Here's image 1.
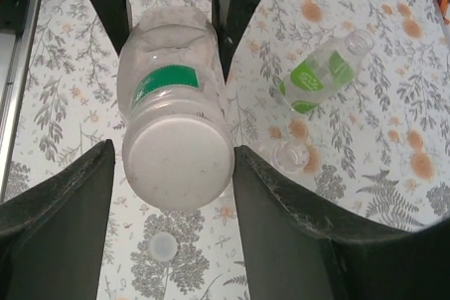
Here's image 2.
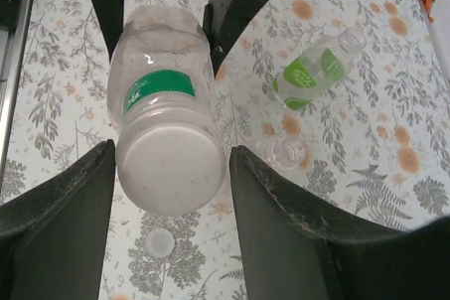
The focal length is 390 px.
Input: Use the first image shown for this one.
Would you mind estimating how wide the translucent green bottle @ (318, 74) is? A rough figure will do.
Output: about 55 mm
